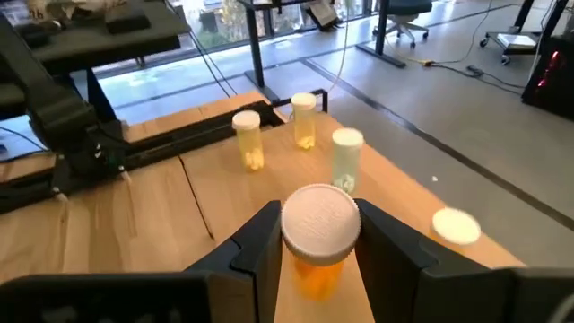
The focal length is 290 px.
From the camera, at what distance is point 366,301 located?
8.08 inches

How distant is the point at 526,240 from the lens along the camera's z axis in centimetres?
133.8

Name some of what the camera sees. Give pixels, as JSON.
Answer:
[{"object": "orange medicine bottle", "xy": [316, 270]}]

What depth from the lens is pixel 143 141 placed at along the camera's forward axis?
610 millimetres

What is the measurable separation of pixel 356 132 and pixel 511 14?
5117 mm

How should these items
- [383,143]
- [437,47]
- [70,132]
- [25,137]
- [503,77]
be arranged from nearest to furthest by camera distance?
1. [70,132]
2. [25,137]
3. [383,143]
4. [503,77]
5. [437,47]

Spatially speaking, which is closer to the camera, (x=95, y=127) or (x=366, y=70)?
(x=95, y=127)

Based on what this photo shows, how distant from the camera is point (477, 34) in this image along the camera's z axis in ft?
11.43

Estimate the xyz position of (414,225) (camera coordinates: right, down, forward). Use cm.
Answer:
(10.6, 5.6, 25.2)

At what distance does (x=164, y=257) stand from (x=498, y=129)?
2306 mm

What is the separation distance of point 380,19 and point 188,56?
221.9cm

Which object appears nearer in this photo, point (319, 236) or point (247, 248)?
point (247, 248)

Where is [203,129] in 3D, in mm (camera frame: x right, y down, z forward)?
(-199, -71, 645)

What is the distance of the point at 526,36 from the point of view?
290.0 cm

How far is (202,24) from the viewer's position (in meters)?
3.38

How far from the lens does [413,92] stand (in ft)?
8.18

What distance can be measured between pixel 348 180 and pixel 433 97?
2.48 meters

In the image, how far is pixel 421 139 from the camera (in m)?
1.98
